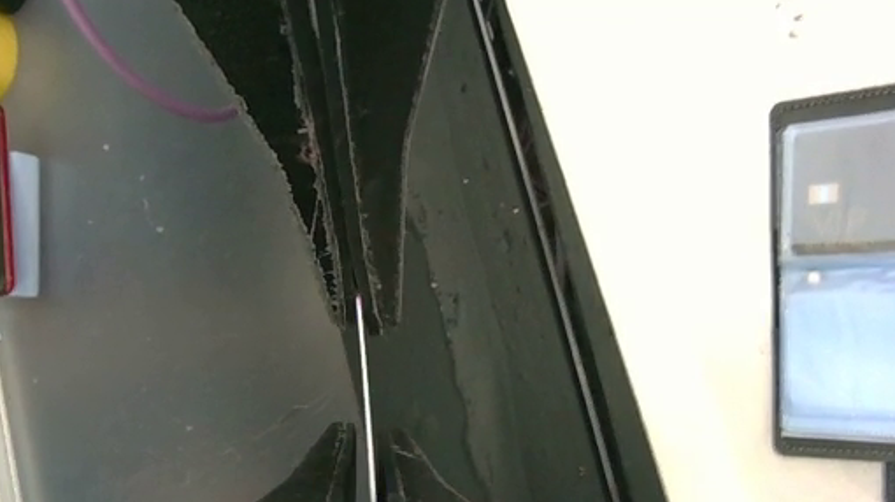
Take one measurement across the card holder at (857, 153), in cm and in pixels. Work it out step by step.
True span ≈ 15.6 cm
Edge pixels: (857, 92), (857, 457)
Span in the image = 457 - 92 = 365 px
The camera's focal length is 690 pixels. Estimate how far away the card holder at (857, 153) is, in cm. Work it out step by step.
Depth = focal length · true span / span in the image = 690 · 15.6 / 365 = 29.5 cm
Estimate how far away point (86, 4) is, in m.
0.56
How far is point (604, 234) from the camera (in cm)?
35.0
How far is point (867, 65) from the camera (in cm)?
29.2
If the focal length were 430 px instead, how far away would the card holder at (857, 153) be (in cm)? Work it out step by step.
Depth = focal length · true span / span in the image = 430 · 15.6 / 365 = 18.4 cm
